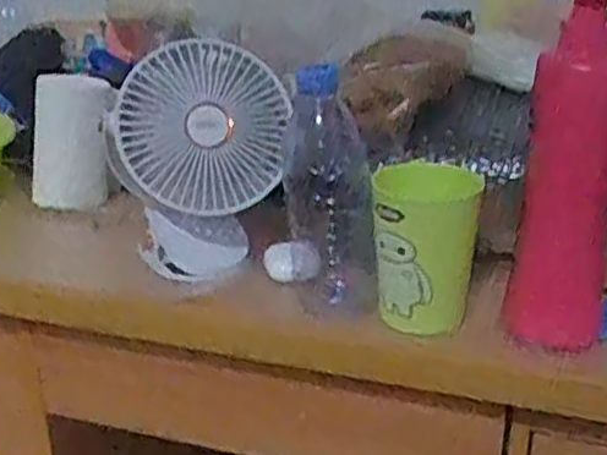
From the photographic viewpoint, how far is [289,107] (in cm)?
68.0

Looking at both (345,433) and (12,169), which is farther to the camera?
(12,169)

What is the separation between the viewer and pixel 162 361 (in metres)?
0.755

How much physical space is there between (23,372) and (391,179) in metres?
0.444

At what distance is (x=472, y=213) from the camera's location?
0.624 meters

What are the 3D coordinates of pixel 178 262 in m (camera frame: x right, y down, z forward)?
(-0.111, 0.031, 0.732)

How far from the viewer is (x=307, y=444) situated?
2.555ft

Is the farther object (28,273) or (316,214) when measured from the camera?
(28,273)

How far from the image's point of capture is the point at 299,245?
67.4 cm

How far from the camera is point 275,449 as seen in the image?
77.8cm

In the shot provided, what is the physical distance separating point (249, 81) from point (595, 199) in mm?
302

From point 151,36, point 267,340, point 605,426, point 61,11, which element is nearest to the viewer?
point 605,426

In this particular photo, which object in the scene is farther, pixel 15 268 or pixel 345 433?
pixel 15 268

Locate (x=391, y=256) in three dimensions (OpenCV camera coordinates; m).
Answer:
(0.066, 0.022, 0.614)

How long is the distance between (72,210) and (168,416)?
23.6 cm

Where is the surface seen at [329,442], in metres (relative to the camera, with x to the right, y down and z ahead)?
(0.025, 0.200, 0.763)

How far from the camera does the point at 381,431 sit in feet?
2.430

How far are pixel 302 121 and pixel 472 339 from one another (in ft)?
0.698

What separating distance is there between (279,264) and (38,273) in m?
0.297

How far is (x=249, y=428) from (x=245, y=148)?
0.272 meters

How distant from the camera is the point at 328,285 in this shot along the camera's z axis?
2.158 feet

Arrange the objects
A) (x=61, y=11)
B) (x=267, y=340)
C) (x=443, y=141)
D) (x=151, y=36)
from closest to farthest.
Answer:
(x=267, y=340), (x=443, y=141), (x=151, y=36), (x=61, y=11)

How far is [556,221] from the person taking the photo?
72.0cm
